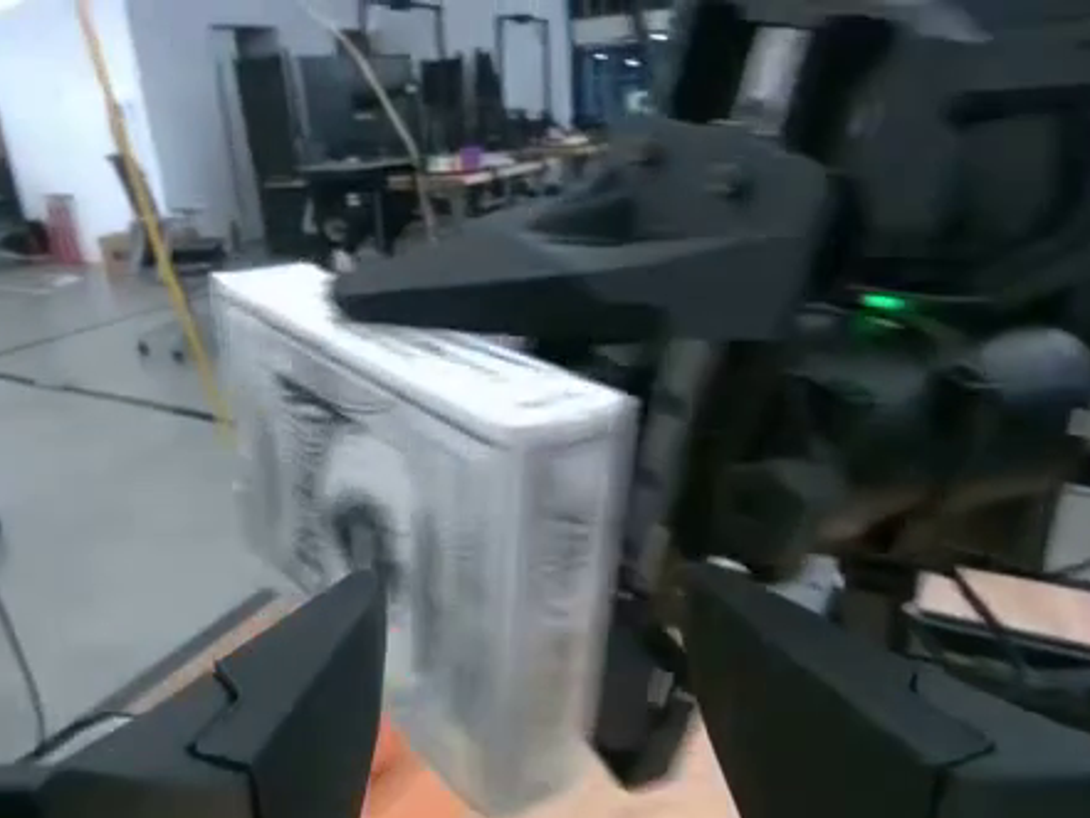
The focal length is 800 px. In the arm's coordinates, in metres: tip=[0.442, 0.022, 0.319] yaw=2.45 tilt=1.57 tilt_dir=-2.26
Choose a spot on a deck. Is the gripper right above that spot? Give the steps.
Deck: pixel (451, 544)
Going straight down, the gripper lands at: (530, 592)
Gap right in the picture ≈ -0.010 m
Gap up in the picture ≈ 0.006 m
Picture right, in the arm's axes = (cos(yaw), sin(yaw)) = (cos(2.45), sin(2.45)) = (-0.770, 0.638)
Picture up, in the arm's axes = (-sin(yaw), cos(yaw)) = (-0.638, -0.770)
Move = gap right × picture right + gap up × picture up = -0.010 × (-0.770, 0.638) + 0.006 × (-0.638, -0.770) = (0.004, -0.011) m
New position = tip + move = (0.442, 0.022) + (0.004, -0.011) = (0.446, 0.011) m
Distance to move = √(0.004² + (-0.011)²) = 0.012 m
Lined up (within 0.02 m)? 0.012 < 0.02, so yes
